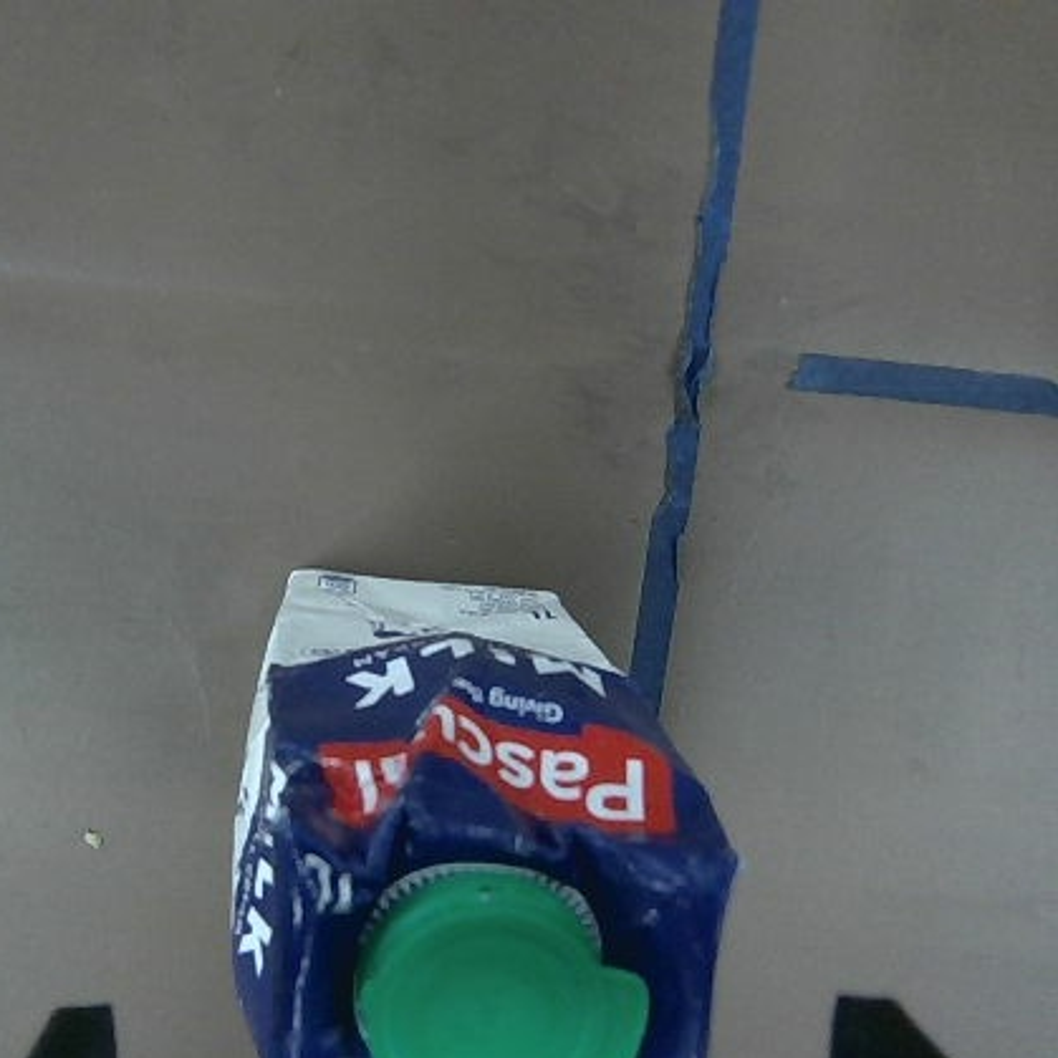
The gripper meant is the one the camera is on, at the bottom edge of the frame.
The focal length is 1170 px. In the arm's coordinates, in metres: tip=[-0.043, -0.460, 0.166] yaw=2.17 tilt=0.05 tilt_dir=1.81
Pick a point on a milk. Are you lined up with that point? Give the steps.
Milk: at (463, 910)
Where the gripper would land: (466, 1031)
Offset right in the image ≈ -0.002 m
Offset up in the image ≈ 0.024 m
Image right, in the arm's axes = (cos(yaw), sin(yaw)) = (cos(2.17), sin(2.17)) = (-0.564, 0.826)
Image up, in the arm's axes = (-sin(yaw), cos(yaw)) = (-0.826, -0.564)
Move = offset right × image right + offset up × image up = -0.002 × (-0.564, 0.826) + 0.024 × (-0.826, -0.564) = (-0.019, -0.015) m
Target = tip + move = (-0.043, -0.460) + (-0.019, -0.015) = (-0.062, -0.475) m
Length of the move = √((-0.019)² + (-0.015)²) = 0.024 m
Lined up (within 0.02 m)? 0.024 ≥ 0.02, so no
